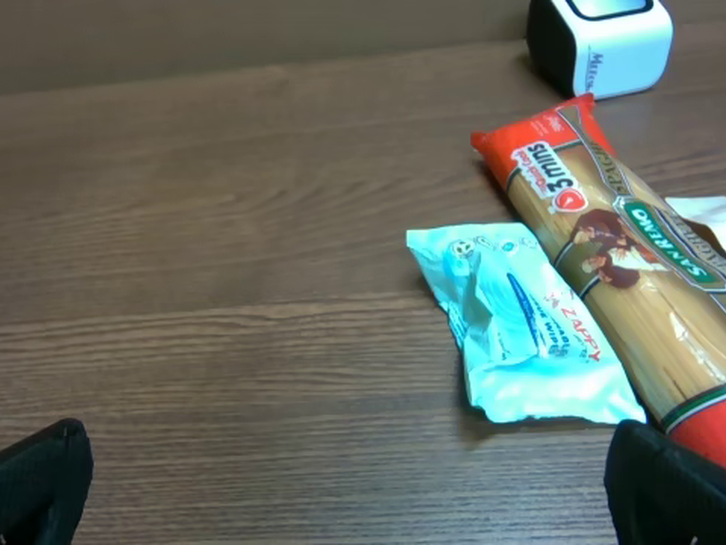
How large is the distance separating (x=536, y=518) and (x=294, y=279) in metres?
0.192

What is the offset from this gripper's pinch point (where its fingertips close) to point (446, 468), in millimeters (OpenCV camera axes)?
(44, 57, 135)

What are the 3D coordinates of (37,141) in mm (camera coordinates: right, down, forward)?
(-338, -135, 489)

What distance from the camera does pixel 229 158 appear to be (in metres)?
0.437

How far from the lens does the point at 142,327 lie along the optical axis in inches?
11.87

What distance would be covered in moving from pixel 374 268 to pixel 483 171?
135mm

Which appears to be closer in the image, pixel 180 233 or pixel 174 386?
pixel 174 386

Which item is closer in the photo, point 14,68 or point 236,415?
point 236,415

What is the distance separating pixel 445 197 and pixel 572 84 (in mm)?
182

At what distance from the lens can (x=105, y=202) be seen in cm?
40.2

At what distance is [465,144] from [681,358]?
25.3 cm

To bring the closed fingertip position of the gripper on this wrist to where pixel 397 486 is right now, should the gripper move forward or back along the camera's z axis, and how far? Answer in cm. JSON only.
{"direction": "forward", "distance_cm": 13.0}

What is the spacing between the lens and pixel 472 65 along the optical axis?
1.748 ft

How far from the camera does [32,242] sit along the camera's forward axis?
0.370 m

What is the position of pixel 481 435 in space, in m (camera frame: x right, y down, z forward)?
(0.057, 0.079, 0.241)

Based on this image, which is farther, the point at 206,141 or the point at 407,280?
the point at 206,141

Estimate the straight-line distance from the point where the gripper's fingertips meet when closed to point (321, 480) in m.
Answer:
0.149

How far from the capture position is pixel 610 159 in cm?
32.8

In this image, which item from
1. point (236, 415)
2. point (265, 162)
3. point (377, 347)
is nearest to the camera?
point (236, 415)

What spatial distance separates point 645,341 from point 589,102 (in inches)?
8.46

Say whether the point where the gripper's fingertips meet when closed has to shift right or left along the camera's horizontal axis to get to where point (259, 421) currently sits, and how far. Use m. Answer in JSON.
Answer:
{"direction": "left", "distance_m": 0.048}

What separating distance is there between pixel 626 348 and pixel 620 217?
84mm

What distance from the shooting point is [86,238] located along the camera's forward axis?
1.210 ft

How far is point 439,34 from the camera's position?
0.583m

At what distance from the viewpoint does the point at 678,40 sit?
0.539 meters

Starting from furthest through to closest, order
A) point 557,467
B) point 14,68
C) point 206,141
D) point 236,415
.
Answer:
point 14,68, point 206,141, point 236,415, point 557,467

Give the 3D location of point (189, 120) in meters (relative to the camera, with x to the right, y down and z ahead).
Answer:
(-0.178, -0.156, 0.496)
